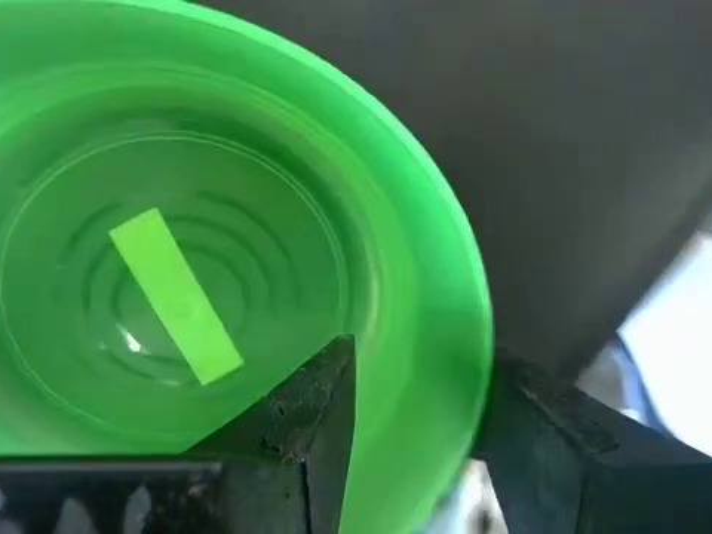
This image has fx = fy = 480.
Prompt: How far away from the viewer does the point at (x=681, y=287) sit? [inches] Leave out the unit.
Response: 6.5

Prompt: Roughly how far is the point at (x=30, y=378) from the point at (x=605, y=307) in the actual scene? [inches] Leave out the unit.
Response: 6.9

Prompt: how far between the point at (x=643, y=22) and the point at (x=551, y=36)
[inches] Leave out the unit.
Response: 1.1

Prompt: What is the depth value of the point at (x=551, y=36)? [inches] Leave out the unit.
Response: 4.9

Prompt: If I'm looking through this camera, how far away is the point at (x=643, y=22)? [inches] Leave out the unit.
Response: 5.0

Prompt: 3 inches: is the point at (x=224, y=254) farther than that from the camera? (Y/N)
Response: Y

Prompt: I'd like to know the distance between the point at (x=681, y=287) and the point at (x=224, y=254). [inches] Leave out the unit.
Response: 6.1

